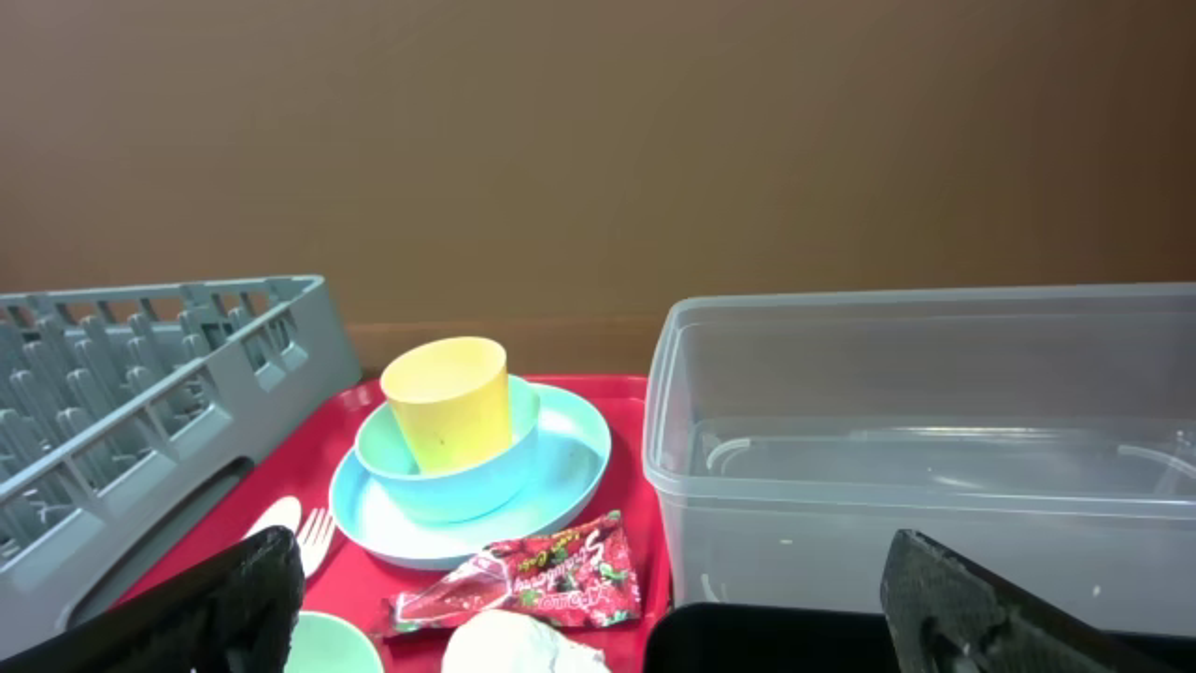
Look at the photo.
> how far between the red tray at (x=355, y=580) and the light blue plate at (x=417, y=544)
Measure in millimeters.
38
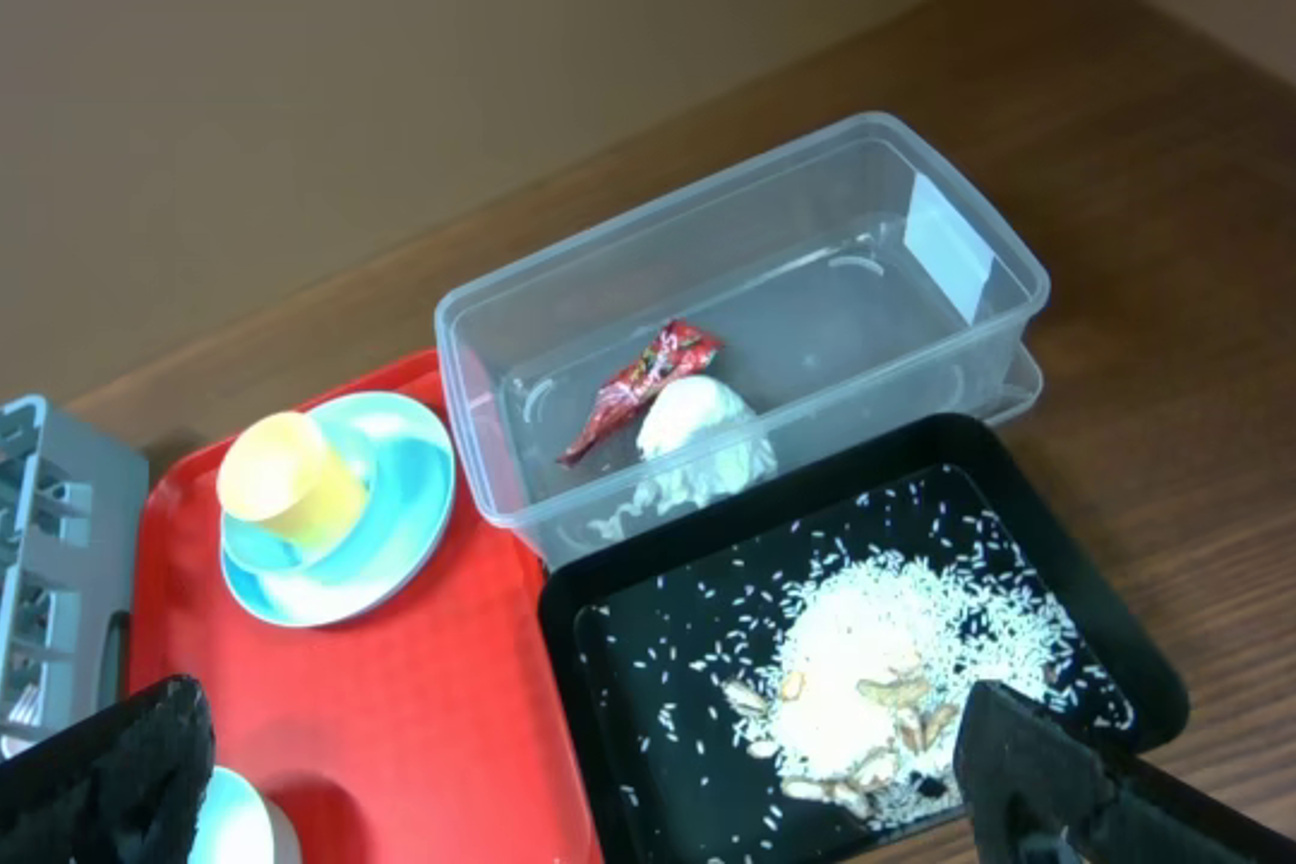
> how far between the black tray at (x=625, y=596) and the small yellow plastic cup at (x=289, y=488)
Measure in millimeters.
212
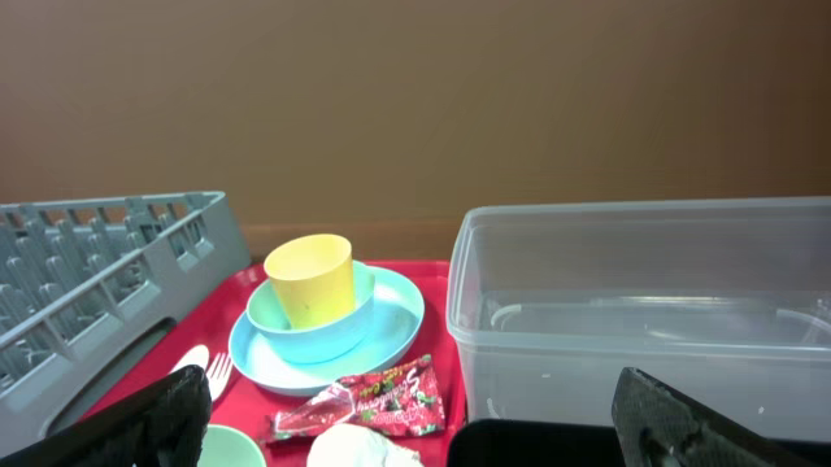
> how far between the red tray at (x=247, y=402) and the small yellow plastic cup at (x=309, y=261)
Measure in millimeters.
125
